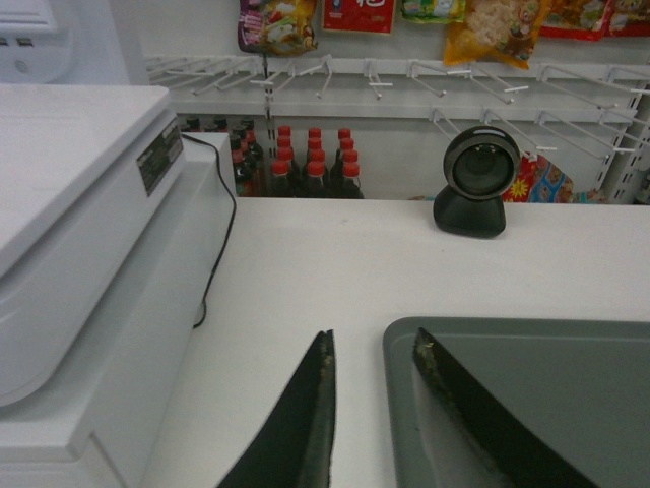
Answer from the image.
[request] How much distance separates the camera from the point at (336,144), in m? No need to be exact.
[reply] 0.96m.
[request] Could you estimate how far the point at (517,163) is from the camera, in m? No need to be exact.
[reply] 0.50m.
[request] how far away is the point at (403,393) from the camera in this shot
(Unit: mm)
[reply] 337mm.
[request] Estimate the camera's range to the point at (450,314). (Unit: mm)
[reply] 423mm.
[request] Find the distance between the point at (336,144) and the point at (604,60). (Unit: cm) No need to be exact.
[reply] 63cm.
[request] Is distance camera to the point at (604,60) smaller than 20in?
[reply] No.
